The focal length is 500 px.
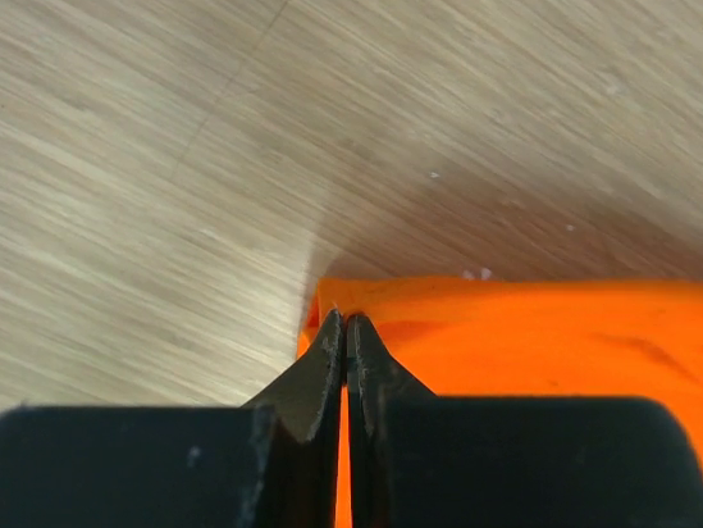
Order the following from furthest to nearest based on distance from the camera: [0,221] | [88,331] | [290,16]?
[88,331] → [0,221] → [290,16]

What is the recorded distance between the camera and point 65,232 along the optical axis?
0.250 m

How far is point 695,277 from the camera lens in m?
0.283

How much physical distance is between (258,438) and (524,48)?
24.9 cm

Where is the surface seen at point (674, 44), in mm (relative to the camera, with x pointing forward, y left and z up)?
(240, -157, 107)

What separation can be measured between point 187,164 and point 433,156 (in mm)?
120

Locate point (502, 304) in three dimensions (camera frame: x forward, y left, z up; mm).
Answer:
(272, -82, -22)

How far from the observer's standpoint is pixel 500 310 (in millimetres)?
276

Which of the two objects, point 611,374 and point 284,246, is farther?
point 611,374

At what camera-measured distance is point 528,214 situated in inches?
10.37

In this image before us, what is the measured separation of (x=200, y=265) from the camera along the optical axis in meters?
0.261

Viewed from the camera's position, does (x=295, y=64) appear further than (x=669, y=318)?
No

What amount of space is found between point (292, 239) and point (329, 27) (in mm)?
102

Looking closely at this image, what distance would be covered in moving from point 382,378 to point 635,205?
0.758 ft

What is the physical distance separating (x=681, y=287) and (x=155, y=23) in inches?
12.10

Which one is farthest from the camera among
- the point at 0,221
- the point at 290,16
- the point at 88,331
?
the point at 88,331

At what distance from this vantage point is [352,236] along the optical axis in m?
0.261

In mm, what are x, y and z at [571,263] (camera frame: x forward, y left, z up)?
(274, -121, 0)

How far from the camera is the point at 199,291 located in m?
0.265

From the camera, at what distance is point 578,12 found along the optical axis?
0.233 metres

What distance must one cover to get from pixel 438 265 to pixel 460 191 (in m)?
0.041

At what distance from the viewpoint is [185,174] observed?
245 mm

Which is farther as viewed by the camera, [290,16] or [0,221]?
[0,221]
